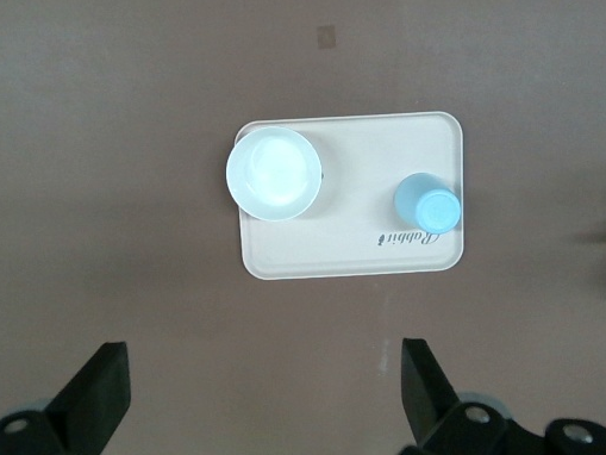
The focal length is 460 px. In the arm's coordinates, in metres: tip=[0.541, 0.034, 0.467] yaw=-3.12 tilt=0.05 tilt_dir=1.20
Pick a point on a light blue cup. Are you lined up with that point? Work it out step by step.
Light blue cup: at (426, 205)
Spot straight below the gripper: (296, 174)
Error right in the picture ≈ 0.155 m
Error up in the picture ≈ -0.030 m
Picture right, in the arm's axes = (cos(yaw), sin(yaw)) = (cos(-3.12), sin(-3.12)) = (-1.000, -0.022)
Picture up, in the arm's axes = (-sin(yaw), cos(yaw)) = (0.022, -1.000)
Move = error right × picture right + error up × picture up = 0.155 × (-1.000, -0.022) + (-0.030) × (0.022, -1.000) = (-0.156, 0.027) m
Target = tip + move = (0.541, 0.034) + (-0.156, 0.027) = (0.385, 0.061) m
Length of the move = √((-0.156)² + 0.027²) = 0.158 m
Lined up (within 0.02 m)? 0.158 ≥ 0.02, so no
